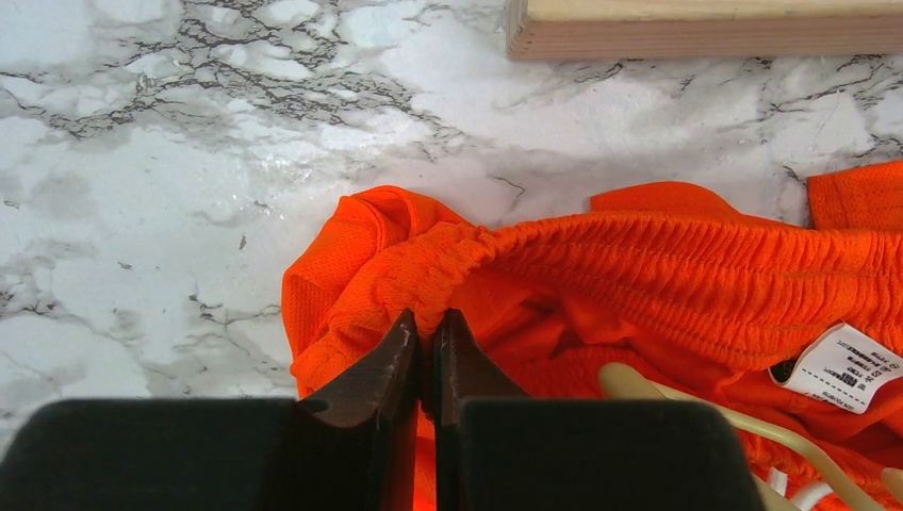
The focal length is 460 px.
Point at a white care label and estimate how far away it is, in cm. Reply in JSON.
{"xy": [844, 366], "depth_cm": 15.9}
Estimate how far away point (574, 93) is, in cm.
19.6
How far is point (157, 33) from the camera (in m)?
0.190
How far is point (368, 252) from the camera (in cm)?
16.9
